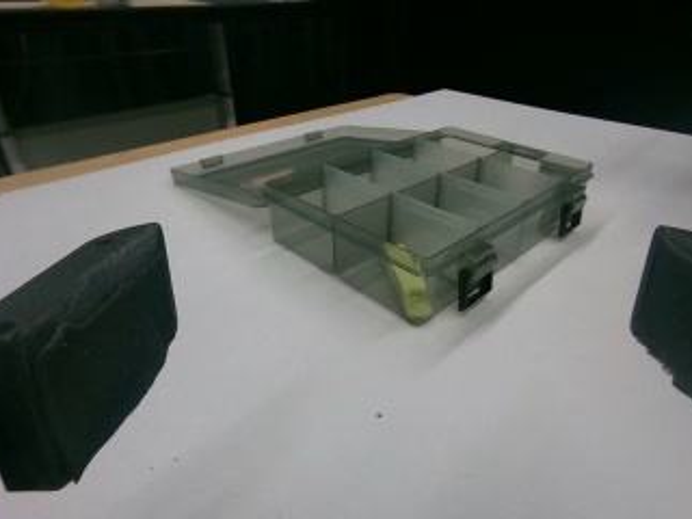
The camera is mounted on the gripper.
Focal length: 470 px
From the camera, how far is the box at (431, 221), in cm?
Close to 26.6 centimetres.

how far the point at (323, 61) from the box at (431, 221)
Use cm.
Straight line: 287.6 centimetres.

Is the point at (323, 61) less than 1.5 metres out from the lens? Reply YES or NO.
NO

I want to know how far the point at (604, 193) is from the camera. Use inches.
The point at (604, 193) sits about 15.3 inches away.

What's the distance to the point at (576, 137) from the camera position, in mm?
The depth is 526 millimetres.

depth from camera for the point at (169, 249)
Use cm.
About 31.0 centimetres.

